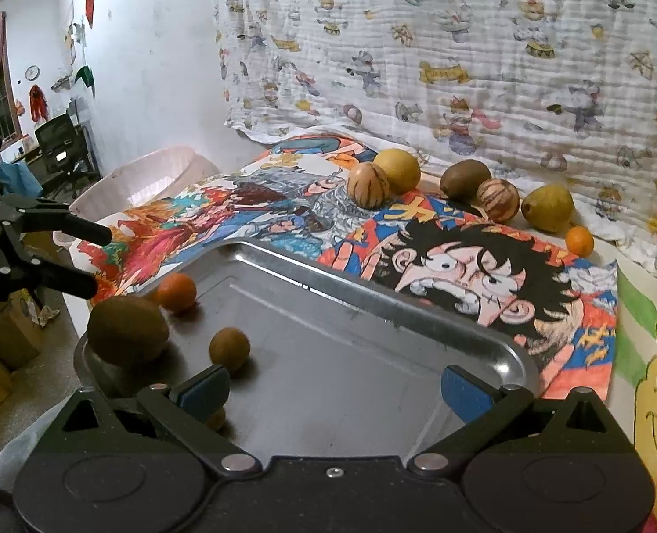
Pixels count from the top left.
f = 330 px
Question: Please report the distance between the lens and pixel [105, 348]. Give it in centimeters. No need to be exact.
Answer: Its depth is about 18 centimetres.

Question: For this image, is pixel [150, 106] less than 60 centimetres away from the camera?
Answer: no

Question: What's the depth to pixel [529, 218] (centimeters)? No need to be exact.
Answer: Maybe 31 centimetres.

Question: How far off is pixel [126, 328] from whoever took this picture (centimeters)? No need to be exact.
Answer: Depth: 18 centimetres.

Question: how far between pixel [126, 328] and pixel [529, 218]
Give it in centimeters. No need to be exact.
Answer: Somewhere around 39 centimetres.

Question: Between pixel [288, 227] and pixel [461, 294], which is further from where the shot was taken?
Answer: Pixel [288, 227] lies farther out.

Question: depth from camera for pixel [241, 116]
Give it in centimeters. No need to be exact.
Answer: 70 centimetres or so.

